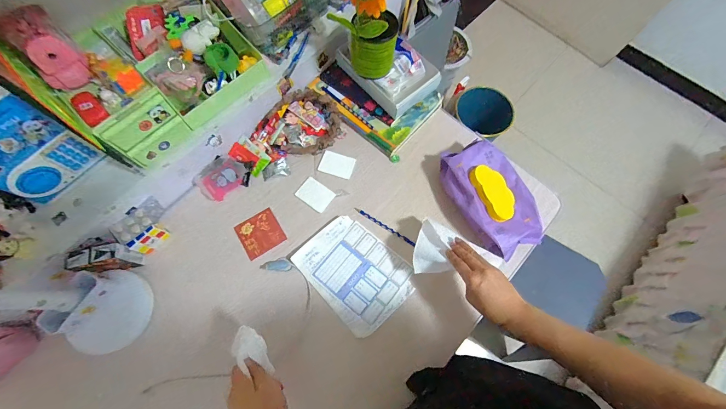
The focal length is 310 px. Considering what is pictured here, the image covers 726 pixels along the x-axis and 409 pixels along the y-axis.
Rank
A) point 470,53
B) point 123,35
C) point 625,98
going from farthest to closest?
point 625,98, point 470,53, point 123,35

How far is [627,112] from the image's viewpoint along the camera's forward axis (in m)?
1.607

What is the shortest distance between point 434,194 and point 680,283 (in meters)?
1.108

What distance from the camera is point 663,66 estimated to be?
1.644m

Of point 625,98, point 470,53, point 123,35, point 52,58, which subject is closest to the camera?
point 52,58

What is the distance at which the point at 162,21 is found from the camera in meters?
0.515

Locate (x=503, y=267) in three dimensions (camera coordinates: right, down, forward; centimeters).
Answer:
(27.2, 12.2, 59.6)

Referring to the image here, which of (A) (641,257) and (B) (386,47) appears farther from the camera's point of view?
(A) (641,257)

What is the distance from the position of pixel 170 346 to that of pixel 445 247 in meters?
0.524

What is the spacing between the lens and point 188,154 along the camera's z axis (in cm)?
58.5

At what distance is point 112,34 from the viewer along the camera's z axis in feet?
1.635

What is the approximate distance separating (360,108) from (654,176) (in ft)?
5.244

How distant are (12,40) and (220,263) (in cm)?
41.4

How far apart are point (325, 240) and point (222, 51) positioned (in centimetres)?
38.1

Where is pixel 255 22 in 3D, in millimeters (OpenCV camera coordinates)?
(-197, -334, 564)

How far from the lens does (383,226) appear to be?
62.2 centimetres

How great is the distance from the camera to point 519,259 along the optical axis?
0.619 meters

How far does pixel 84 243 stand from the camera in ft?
1.741

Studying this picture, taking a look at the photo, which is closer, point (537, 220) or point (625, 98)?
point (537, 220)

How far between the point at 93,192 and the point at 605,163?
2.000 m

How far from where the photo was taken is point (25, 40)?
0.386 meters

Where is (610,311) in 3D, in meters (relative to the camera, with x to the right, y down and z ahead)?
(1.027, 0.445, 1.278)

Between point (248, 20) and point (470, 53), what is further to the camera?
point (470, 53)
